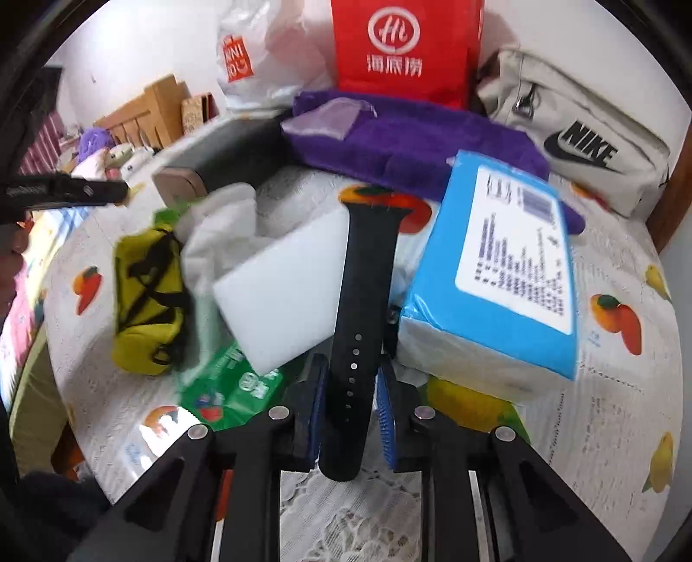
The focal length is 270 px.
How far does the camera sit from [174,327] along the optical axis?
0.425ft

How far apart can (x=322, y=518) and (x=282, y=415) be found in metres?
0.078

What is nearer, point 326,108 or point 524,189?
point 524,189

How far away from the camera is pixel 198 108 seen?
0.619 metres

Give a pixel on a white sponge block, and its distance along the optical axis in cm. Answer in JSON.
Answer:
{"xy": [281, 294], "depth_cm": 11.0}

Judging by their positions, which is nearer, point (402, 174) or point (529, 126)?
point (402, 174)

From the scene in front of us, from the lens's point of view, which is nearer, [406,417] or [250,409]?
[406,417]

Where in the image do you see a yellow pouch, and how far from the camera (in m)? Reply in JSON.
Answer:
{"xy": [147, 294], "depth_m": 0.145}

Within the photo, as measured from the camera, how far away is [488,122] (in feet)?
0.939

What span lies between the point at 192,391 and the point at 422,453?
5.13 inches

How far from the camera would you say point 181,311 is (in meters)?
0.136

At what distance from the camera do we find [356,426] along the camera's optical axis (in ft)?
0.348

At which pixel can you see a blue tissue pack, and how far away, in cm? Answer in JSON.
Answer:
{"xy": [506, 277], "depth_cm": 10.7}

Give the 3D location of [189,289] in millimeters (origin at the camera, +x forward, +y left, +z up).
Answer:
(140, 98, 3)

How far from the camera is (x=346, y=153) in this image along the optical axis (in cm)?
22.6

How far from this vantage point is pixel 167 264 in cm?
14.8

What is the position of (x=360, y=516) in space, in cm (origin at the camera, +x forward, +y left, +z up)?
(9.8, -0.4, -11.1)

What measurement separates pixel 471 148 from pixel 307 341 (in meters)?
0.325

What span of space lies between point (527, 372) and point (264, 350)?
11.6cm

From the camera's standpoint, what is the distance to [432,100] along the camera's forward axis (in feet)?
1.054

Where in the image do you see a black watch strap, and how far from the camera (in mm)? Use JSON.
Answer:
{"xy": [361, 303], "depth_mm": 109}
